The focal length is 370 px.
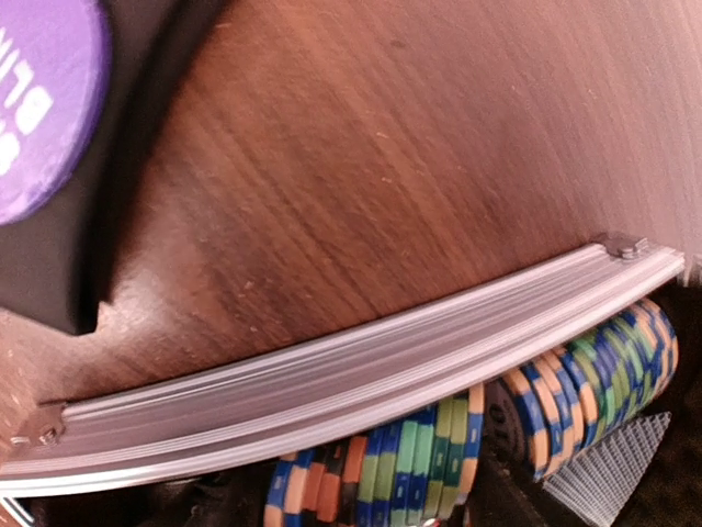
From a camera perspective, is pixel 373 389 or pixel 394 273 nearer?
pixel 373 389

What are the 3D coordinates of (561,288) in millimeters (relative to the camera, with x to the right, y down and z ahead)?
(56, 7, 92)

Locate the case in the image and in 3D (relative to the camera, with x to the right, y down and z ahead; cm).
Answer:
[329, 384], at (-0.5, 2.6, 7.5)

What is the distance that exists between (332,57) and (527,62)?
5.6 cm

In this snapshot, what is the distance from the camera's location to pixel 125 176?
0.063 m

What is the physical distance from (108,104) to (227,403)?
0.063 m

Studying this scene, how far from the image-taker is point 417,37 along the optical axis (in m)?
0.077

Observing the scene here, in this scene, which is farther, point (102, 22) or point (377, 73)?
point (377, 73)

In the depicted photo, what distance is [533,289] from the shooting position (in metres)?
0.095

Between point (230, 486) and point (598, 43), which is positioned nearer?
point (230, 486)

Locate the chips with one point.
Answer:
(422, 461)

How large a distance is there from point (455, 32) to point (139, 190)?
3.30 inches

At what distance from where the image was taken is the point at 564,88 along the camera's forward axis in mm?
92

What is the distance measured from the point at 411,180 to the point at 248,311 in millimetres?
50

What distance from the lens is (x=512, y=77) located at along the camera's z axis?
0.285 ft

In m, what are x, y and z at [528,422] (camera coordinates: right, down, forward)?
(0.039, 0.037, 0.074)

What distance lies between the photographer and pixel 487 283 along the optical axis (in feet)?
0.341

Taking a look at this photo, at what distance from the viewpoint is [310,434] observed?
0.207 feet

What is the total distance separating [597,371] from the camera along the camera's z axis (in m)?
0.079
